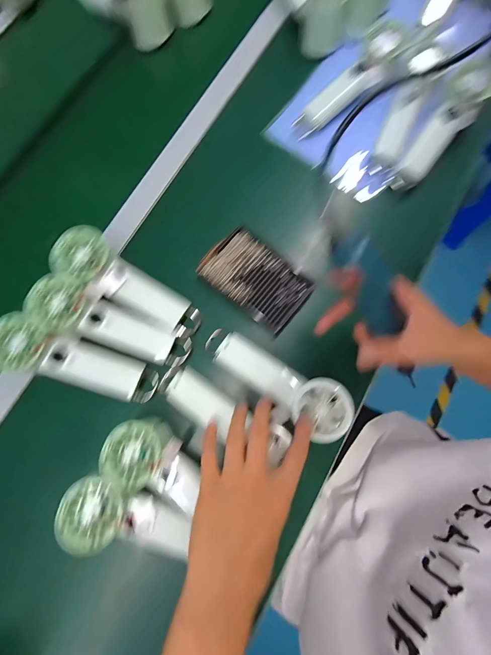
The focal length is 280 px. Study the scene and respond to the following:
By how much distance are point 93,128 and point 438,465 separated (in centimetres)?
67.6

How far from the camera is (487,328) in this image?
106.0 centimetres

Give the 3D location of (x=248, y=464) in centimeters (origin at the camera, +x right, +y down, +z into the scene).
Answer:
(0.3, 12.7, 26.2)

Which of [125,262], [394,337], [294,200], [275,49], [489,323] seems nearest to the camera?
[394,337]

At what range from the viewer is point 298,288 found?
0.39 metres

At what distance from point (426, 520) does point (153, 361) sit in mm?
355

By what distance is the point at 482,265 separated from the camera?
3.542 ft

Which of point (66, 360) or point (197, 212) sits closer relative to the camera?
point (66, 360)

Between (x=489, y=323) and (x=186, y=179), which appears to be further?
(x=489, y=323)

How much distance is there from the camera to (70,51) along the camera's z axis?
0.60m

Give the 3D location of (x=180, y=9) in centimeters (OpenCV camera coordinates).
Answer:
(-11.3, -55.5, 49.5)

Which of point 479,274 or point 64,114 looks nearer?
point 64,114

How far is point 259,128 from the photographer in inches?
31.71

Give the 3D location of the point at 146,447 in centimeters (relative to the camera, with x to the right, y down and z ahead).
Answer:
(-11.2, 13.5, 31.9)

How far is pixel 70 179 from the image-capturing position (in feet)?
1.53

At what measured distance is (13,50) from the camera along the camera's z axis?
0.58 metres

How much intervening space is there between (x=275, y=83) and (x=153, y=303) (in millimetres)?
699

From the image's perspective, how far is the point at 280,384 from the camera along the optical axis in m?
0.34

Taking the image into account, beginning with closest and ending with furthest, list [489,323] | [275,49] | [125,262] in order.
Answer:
[125,262], [275,49], [489,323]

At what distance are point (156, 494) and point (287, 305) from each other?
0.905 ft

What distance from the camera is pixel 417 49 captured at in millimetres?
407

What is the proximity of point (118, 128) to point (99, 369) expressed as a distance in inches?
15.27

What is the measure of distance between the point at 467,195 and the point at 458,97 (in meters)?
1.03
